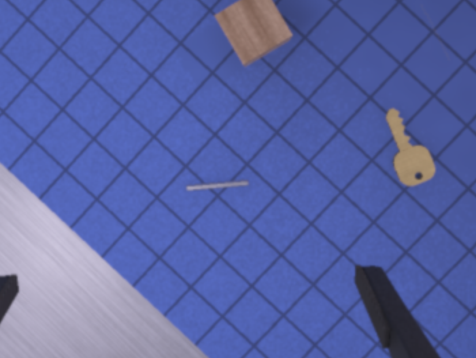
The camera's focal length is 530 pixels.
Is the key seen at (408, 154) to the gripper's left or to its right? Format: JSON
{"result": "right"}
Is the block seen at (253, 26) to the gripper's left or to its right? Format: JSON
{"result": "right"}
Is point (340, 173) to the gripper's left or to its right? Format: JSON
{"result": "right"}
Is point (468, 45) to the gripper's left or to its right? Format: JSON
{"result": "right"}
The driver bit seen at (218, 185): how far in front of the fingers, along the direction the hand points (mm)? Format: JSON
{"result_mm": 110}
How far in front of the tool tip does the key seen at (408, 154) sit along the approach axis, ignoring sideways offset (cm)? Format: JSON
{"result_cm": 10.6}
